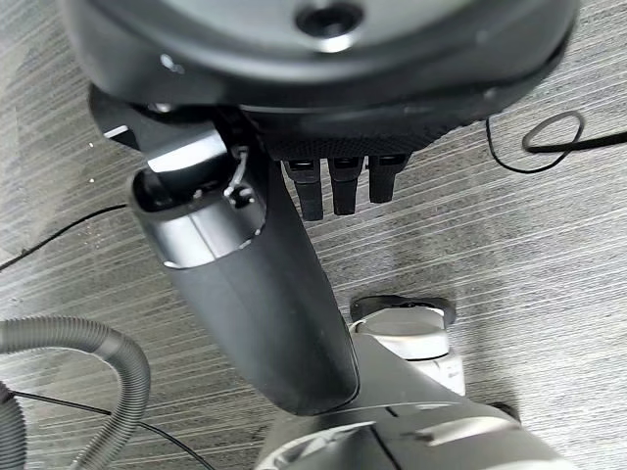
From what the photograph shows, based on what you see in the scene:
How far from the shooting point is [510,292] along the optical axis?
54.0 centimetres

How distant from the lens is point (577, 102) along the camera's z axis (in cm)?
52.9

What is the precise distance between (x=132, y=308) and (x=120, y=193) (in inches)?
12.88

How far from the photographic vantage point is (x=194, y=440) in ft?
2.305

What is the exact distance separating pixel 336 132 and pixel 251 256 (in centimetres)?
3.4

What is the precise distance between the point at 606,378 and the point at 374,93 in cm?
69.9

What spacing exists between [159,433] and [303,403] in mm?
840

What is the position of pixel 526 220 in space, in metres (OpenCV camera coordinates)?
(0.390, -0.043, 0.539)

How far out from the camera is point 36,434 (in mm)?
851

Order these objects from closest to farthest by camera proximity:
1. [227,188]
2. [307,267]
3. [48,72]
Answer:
[227,188] < [307,267] < [48,72]

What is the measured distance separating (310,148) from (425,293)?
22.20 inches

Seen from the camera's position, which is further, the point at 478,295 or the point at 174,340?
the point at 174,340

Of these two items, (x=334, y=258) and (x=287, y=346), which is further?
(x=334, y=258)

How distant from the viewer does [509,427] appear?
0.388 ft

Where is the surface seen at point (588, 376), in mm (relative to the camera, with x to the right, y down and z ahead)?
(468, 224, 497)

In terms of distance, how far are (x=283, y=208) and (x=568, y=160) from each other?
2.186ft

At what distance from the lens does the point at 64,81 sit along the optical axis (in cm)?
97.4

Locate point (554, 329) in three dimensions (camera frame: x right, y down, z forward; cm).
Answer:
(42.3, 14.9, 51.7)

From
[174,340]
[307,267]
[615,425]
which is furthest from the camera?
[174,340]

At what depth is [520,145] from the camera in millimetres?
551

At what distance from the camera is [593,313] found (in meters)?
0.502

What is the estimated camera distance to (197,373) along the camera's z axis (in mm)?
717

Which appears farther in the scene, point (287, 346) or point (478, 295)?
point (478, 295)
